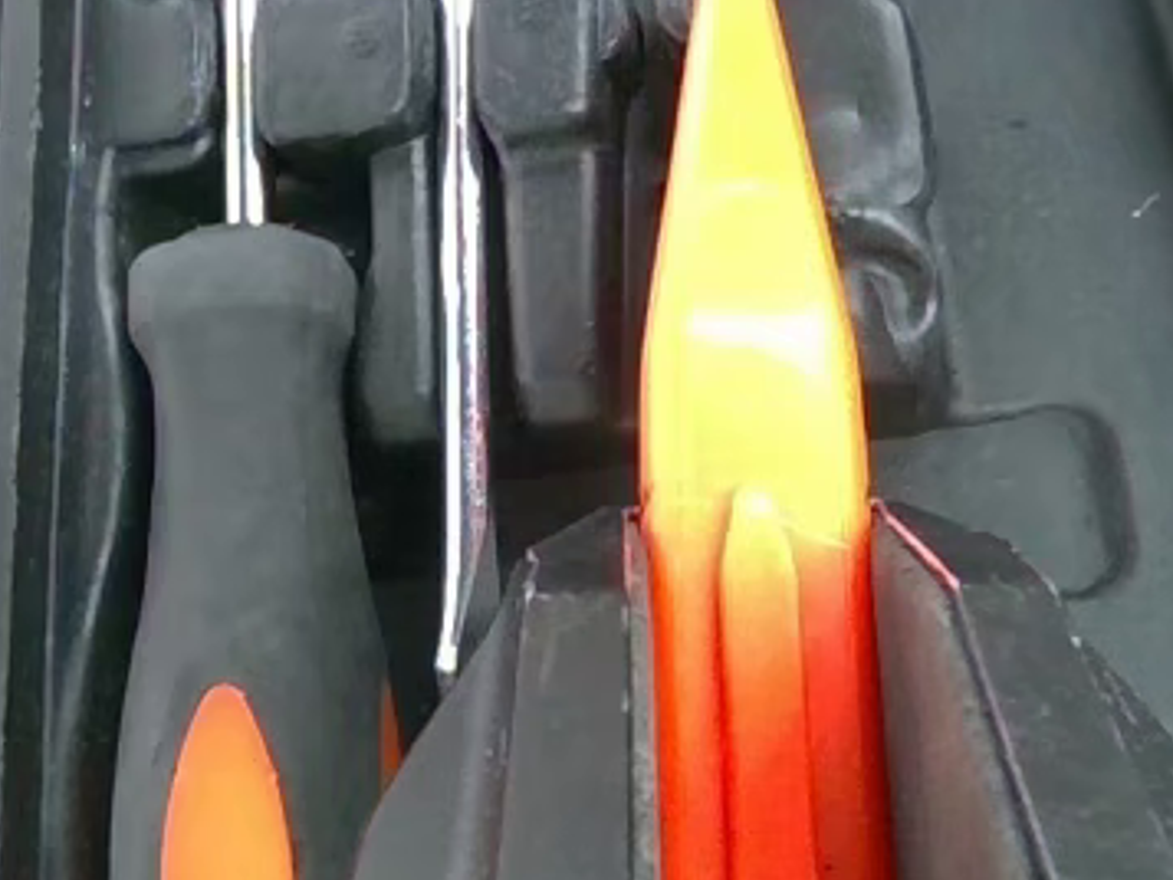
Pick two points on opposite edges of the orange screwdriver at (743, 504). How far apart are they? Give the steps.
Actual span ≈ 1.6 cm
Edge pixels: (641, 508), (868, 501)
Span in the image = √((868 - 641)² + (508 - 501)²) = 227 px
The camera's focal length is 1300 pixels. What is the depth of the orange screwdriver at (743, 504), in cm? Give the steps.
Depth = focal length × actual span / span in the image = 1300 × 1.6 / 227 = 9.2 cm
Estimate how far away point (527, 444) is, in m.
0.125
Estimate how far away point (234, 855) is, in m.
0.105
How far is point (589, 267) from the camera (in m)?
0.124
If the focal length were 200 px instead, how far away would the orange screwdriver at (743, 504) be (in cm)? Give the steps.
Depth = focal length × actual span / span in the image = 200 × 1.6 / 227 = 1.4 cm
